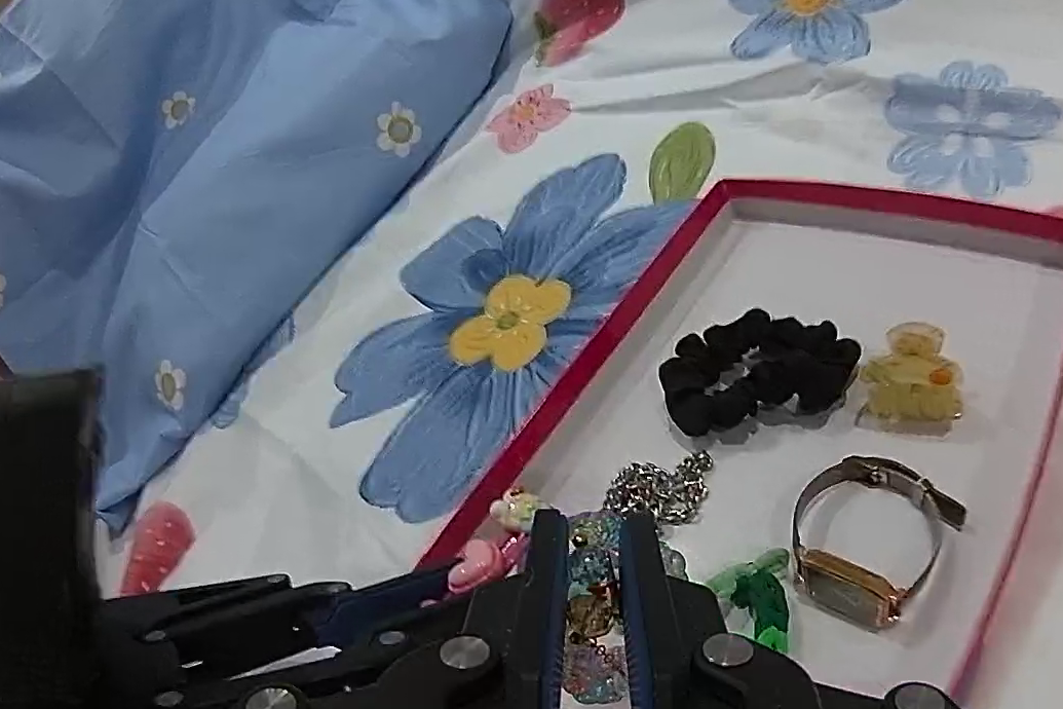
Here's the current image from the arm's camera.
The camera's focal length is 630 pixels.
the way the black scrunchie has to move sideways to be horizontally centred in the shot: left.
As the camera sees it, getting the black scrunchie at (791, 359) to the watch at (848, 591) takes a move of 0.001 metres to the right, 0.076 metres down and 0.068 metres back.
